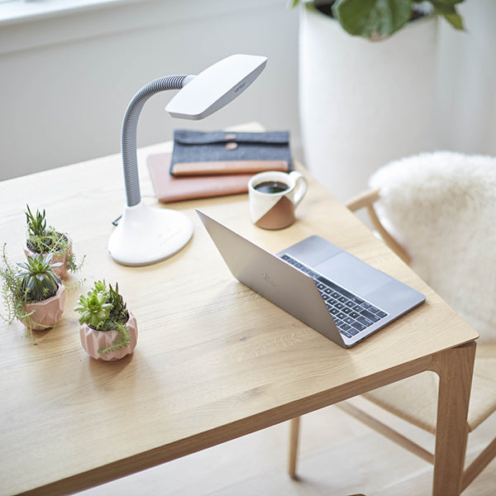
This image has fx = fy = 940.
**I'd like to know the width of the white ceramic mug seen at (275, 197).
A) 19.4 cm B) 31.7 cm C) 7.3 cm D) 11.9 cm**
D

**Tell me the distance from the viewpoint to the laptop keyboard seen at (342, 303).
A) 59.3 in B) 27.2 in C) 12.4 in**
A

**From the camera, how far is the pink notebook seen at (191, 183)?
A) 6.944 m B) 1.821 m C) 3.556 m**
B

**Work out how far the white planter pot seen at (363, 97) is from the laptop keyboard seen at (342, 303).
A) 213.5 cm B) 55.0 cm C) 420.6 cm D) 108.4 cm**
D

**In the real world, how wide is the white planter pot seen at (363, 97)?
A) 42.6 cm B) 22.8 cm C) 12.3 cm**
A

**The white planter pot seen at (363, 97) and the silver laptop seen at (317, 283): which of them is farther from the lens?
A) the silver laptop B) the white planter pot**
B

